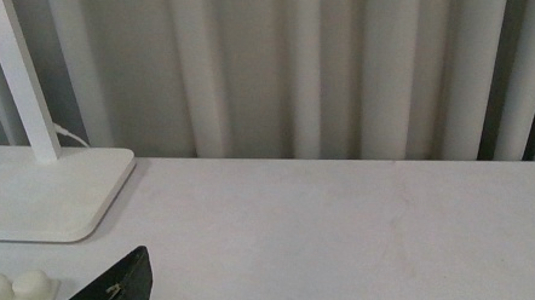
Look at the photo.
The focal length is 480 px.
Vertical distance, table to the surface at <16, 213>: 1.8 centimetres
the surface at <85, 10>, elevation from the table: 18.2 centimetres
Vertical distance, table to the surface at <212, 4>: 18.7 centimetres
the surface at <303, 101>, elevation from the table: 6.6 centimetres
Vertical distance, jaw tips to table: 24.4 centimetres
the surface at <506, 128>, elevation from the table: 3.2 centimetres
